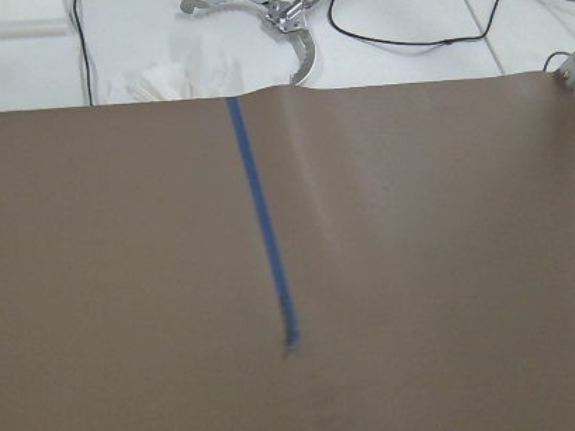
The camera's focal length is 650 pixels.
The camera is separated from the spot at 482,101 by 68.5 cm.
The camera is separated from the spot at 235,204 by 55.1 cm.
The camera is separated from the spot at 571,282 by 59.9 cm.
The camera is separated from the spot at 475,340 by 54.4 cm.
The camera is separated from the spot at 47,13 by 74.1 cm.
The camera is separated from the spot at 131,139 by 55.8 cm.
